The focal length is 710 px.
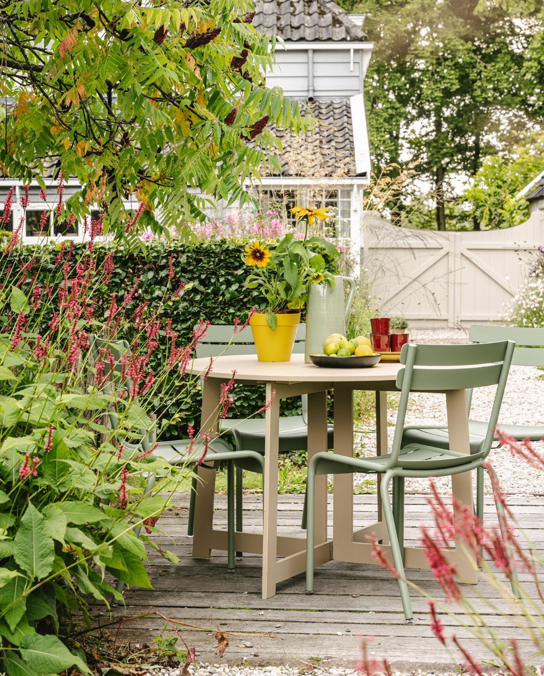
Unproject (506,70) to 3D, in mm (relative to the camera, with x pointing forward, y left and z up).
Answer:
(22297, -7325, 8339)

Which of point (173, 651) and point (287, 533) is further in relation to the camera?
point (287, 533)

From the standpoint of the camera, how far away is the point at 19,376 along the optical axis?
2449 millimetres

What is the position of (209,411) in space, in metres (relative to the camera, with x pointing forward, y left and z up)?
(3.37, 0.29, -0.35)

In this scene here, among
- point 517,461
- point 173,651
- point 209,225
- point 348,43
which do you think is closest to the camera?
point 173,651

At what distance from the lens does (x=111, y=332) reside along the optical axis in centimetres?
266

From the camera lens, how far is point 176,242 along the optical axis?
5262 mm

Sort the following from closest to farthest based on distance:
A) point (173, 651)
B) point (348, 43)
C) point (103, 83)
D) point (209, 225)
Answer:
point (173, 651)
point (103, 83)
point (209, 225)
point (348, 43)

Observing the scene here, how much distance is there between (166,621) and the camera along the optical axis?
2586mm

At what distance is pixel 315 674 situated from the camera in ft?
7.43

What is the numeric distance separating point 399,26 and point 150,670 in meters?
23.4

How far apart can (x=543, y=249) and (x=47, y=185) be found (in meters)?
8.19

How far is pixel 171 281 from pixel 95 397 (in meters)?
2.90

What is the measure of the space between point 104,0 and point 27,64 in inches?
28.0

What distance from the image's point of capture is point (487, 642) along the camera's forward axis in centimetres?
92

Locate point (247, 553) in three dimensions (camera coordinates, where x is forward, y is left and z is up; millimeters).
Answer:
(3578, 122, -1081)

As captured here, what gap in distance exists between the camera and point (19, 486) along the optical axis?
166cm

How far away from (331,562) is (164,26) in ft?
8.07

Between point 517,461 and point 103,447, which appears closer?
point 103,447

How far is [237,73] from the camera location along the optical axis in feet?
11.1

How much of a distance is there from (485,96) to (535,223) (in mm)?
9331

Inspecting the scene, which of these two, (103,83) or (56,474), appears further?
(103,83)

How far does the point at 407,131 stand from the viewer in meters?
23.2
